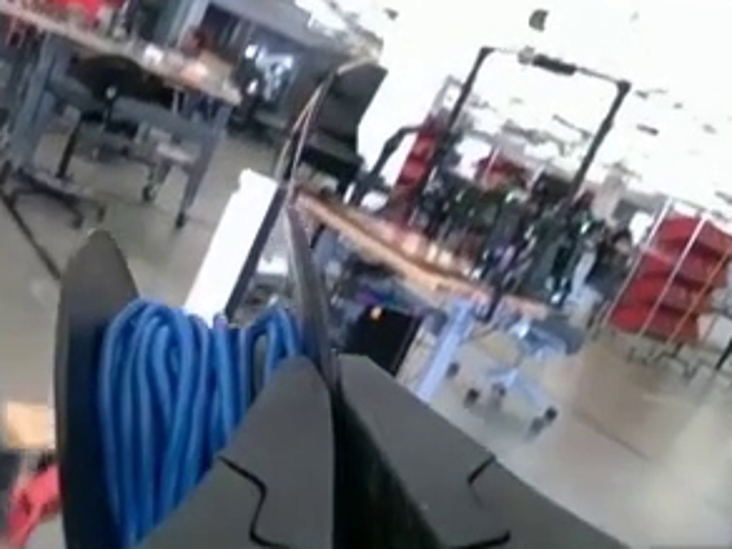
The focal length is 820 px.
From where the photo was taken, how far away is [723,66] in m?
5.350

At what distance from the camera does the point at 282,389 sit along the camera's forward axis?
0.289ft

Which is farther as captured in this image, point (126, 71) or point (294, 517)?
point (126, 71)

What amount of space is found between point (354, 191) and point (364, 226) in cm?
43.2

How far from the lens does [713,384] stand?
5.913 m

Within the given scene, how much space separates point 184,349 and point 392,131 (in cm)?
417.6

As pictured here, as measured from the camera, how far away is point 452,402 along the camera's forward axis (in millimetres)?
4255

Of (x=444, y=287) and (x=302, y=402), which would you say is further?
(x=444, y=287)

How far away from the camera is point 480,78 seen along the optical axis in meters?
4.181

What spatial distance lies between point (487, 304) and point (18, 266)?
2.048m

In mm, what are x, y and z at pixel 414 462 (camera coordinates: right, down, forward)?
(4, 17, 74)

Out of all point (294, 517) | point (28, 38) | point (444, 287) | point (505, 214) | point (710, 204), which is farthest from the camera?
point (710, 204)

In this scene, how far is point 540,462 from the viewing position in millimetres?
4026

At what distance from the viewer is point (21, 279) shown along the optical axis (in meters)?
3.327

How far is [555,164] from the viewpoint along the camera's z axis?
4.138 meters

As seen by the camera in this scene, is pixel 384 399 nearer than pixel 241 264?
Yes

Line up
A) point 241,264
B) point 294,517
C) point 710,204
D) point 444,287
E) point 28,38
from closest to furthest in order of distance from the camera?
point 294,517
point 241,264
point 444,287
point 28,38
point 710,204

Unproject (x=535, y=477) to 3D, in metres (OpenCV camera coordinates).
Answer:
(0.741, 0.911, 3.808)

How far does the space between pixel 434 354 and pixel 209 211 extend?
223.6cm

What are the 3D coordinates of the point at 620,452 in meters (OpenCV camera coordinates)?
(1.372, 0.977, 4.722)

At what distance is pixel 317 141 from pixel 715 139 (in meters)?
2.766

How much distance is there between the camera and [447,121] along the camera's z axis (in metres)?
4.187

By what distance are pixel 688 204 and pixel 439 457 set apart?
5.916m
